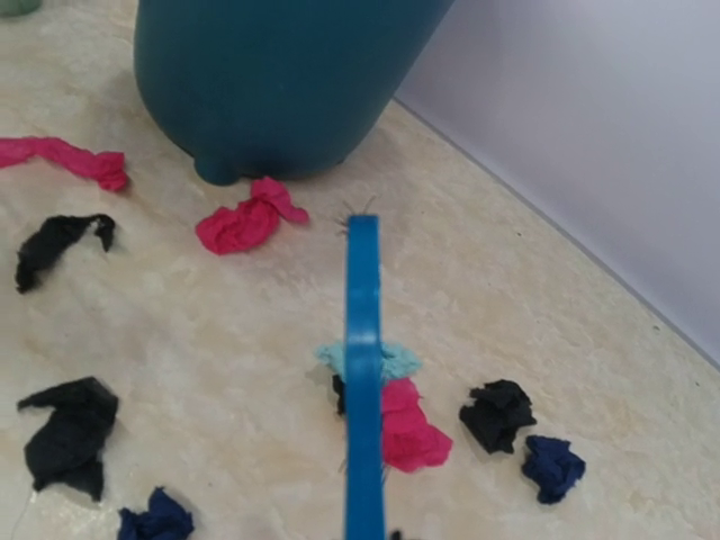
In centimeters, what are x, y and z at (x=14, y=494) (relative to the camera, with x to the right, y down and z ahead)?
(-16.4, 10.8, 24.1)

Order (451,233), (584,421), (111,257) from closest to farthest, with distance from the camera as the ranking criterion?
(111,257) → (584,421) → (451,233)

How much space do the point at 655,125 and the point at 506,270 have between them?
212 millimetres

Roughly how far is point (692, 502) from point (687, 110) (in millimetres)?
355

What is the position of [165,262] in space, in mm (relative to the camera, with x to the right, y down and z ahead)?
(-123, -5, 363)

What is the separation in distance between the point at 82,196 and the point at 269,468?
22.0cm

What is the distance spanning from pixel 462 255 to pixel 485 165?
0.186 metres

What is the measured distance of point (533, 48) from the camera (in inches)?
21.20

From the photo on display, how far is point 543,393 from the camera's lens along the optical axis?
0.429 meters

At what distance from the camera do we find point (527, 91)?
56.4cm

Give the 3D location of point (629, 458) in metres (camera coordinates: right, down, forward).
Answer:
(0.221, 0.151, 0.422)

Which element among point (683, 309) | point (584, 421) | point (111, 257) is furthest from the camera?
point (683, 309)

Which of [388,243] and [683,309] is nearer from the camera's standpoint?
[388,243]

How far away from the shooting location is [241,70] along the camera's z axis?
34.2 centimetres

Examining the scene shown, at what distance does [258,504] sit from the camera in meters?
0.291

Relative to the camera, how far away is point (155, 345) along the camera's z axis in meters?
0.324

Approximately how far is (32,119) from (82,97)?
5.0 centimetres

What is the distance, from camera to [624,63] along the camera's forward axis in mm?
500

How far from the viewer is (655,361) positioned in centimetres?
51.8

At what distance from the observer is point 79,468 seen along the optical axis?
9.93 inches
